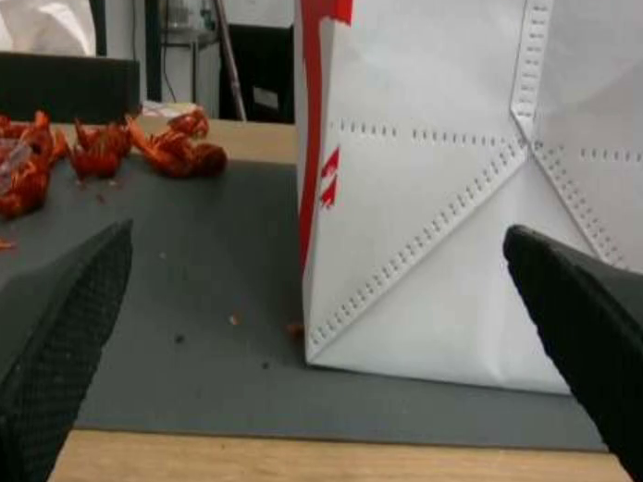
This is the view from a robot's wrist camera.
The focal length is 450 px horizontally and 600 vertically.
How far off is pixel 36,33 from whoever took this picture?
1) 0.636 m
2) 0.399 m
1

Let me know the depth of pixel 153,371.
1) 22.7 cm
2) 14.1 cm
1

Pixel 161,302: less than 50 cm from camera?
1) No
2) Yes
2

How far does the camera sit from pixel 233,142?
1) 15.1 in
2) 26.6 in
2

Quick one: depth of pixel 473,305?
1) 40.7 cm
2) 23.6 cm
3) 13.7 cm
2

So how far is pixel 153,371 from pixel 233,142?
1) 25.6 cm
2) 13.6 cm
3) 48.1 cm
3

